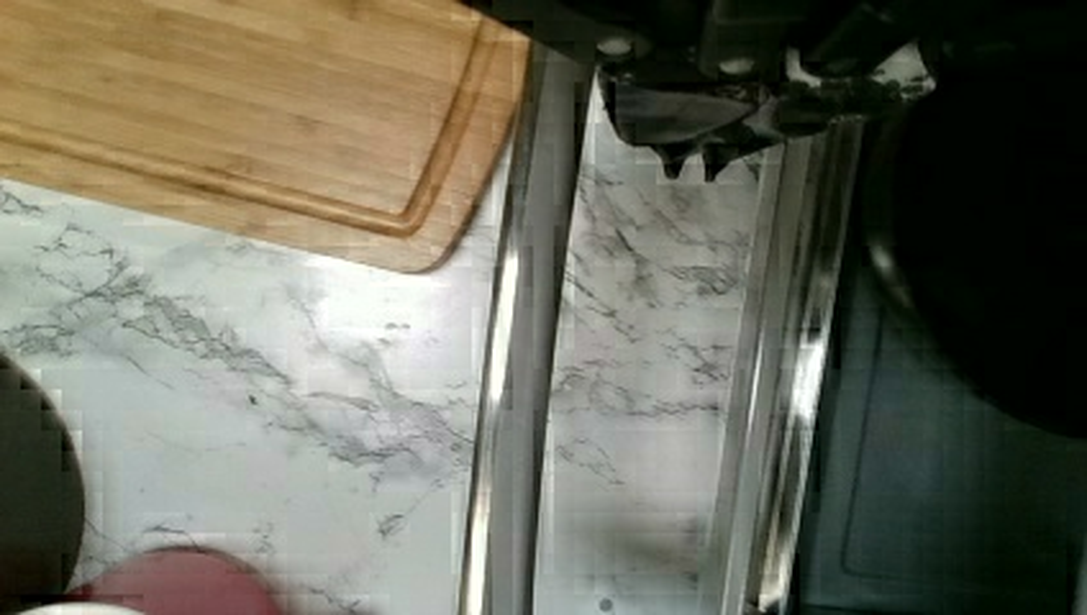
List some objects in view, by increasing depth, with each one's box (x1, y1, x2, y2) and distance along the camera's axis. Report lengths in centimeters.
dark round pot: [861, 64, 1087, 438]; 28.3 cm
wooden cutting board: [0, 0, 528, 272]; 33.3 cm
black glass stovetop: [792, 82, 1087, 615]; 33.7 cm
black pan: [0, 356, 85, 612]; 33.7 cm

